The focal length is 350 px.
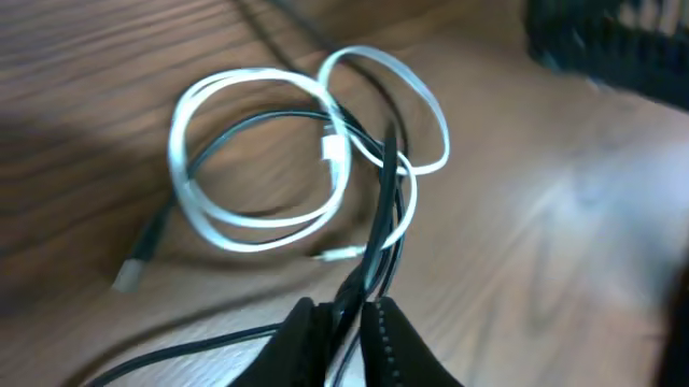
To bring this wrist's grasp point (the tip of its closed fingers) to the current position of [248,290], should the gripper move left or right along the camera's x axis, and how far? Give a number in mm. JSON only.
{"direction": "left", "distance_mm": 49}

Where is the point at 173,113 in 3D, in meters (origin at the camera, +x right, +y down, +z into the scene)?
(-0.089, -0.041, 0.178)

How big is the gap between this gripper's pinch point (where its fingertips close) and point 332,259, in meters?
0.107

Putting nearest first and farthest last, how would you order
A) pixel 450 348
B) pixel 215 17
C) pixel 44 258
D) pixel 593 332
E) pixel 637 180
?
pixel 44 258 < pixel 215 17 < pixel 450 348 < pixel 593 332 < pixel 637 180

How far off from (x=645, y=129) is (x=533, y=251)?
0.990ft

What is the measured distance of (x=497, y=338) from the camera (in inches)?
9.74

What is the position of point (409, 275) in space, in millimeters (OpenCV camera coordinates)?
(40, 53, 224)

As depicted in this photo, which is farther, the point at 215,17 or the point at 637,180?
the point at 637,180

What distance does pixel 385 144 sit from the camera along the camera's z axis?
8.87 inches

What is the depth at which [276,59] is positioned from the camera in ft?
0.697

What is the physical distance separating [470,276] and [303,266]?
0.127 m

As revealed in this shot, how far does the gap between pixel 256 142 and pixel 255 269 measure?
0.228 feet

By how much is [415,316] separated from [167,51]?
20.9cm

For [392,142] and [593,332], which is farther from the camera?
[593,332]

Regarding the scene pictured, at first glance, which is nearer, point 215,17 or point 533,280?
point 215,17

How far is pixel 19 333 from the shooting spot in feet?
0.440

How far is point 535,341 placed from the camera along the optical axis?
0.264 m

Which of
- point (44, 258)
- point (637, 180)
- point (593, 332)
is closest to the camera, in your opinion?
point (44, 258)

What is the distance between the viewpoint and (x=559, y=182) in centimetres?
32.4

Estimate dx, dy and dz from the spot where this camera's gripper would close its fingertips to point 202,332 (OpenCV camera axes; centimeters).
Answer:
(-6.7, 3.1, 6.8)

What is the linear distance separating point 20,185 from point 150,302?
0.234 feet

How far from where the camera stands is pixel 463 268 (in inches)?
9.71

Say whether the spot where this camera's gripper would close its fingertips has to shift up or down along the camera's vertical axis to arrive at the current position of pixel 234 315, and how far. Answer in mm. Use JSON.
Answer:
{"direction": "down", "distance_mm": 26}

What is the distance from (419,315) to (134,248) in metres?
0.164

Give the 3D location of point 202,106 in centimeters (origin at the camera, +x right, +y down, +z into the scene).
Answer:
(-7.7, -4.6, 18.5)

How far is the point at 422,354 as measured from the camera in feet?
0.210

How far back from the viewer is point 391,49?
26.0 cm
